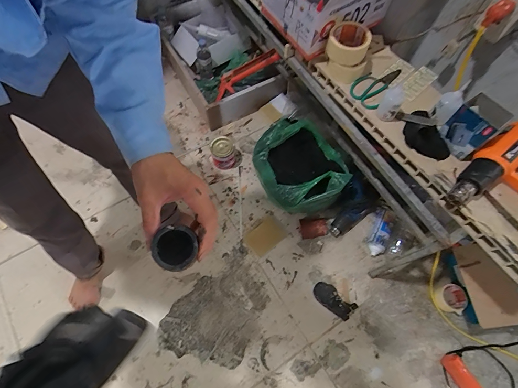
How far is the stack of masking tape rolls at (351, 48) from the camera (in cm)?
76.7
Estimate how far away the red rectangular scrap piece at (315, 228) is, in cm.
115.5
